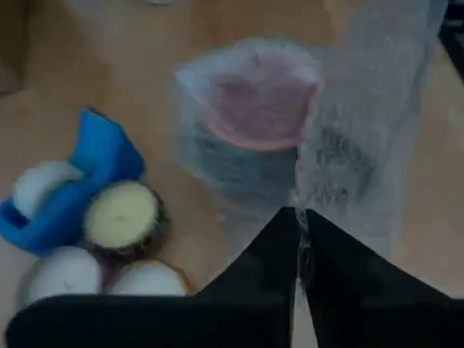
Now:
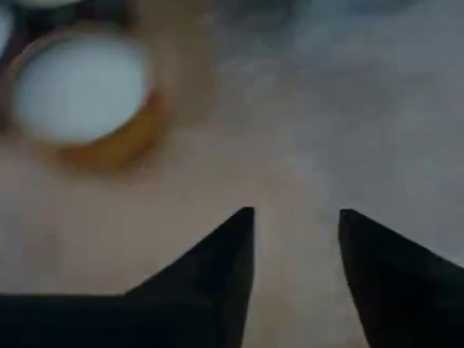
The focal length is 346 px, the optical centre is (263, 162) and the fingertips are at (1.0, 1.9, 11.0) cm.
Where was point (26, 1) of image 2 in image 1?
[108, 244]
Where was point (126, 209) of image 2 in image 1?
out of view
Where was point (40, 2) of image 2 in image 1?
[116, 245]
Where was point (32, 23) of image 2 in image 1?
[111, 258]
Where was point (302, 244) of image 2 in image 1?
out of view
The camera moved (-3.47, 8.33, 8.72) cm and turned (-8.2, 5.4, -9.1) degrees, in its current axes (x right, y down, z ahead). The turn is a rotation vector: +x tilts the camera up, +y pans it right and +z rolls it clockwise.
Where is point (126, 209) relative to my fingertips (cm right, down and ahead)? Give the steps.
Match in image 1: out of view, so can't triangulate
Depth: about 16.4 cm
Right of the camera = (x - centre x) * depth / focal length = (126 - 263) * 16.4 / 346 = -6.5 cm
Down from the camera = (y - centre y) * depth / focal length = (209 - 162) * 16.4 / 346 = 2.2 cm
From the fingertips = (right, down, depth) - fingertips = (-6.5, 2.2, 16.4) - (1.0, 1.9, 11.0) = (-7.5, 0.3, 5.4) cm
Between the fingers? no
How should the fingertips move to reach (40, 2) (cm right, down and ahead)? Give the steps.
Match in image 1: (116, 245)
Lens distortion: small
Corrected for the turn = (116, 245) rotated by (8.2, -5.4, 9.1) degrees = (71, 170)
Parallax in y = 170 - 2 = 168 px
Pixels from centre = 170 - 162 = 8 px
Depth = (focal length * move down - pixels from centre * move ahead) / parallax = (346 * 8.33 - 8 * 8.72) / 168 = (2882.18 - 69.76) / 168 = 2812.42 / 168 = 16.7 cm
Right of the camera: about -10.9 cm
Down from the camera: about -7.8 cm
From the fingertips = (right, down, depth) - fingertips = (-10.9, -7.8, 16.7) - (1.0, 1.9, 11.0) = (-11.9, -9.7, 5.7) cm
Between the fingers? no
